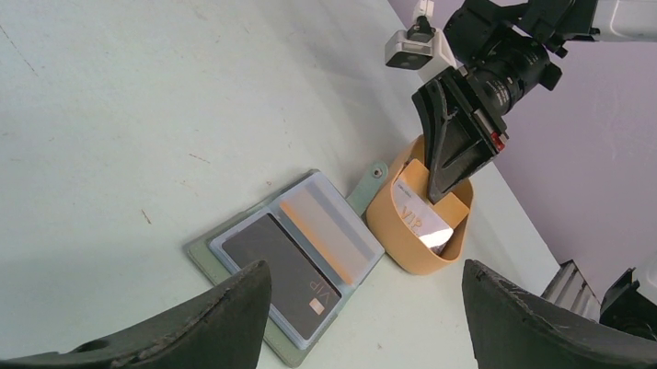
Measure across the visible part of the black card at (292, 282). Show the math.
Actual size ≈ 8.5 cm
Edges: (243, 228), (324, 318)
Size in pixels = sqrt((324 - 243)^2 + (318 - 228)^2) = 121 px
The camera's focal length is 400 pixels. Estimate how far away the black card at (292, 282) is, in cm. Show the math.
Distance from the camera = focal length * actual size / size in pixels = 400 * 8.5 / 121 = 28.1 cm
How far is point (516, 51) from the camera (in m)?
0.421
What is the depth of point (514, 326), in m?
0.095
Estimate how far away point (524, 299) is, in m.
0.101
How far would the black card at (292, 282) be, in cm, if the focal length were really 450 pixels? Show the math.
Distance from the camera = focal length * actual size / size in pixels = 450 * 8.5 / 121 = 31.6 cm
